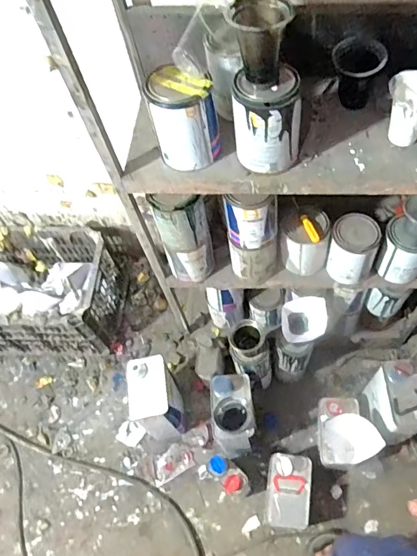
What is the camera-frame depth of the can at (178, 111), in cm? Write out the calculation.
Edges: (173, 64), (193, 171)
Actual size across the line of sight ~ 17.8 cm
Size in pixels = sqrt((193 - 173)**2 + (171 - 64)**2) = 109 px
Focal length ~ 420 px
Depth = focal length * actual size / size in pixels = 420 * 17.8 / 109 = 68.6 cm
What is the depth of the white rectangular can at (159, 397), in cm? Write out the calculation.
Edges: (150, 355), (159, 441)
Actual size across the line of sight ~ 25.0 cm
Size in pixels = sqrt((159 - 150)**2 + (441 - 355)**2) = 86 px
Depth = focal length * actual size / size in pixels = 420 * 25.0 / 86 = 122.1 cm
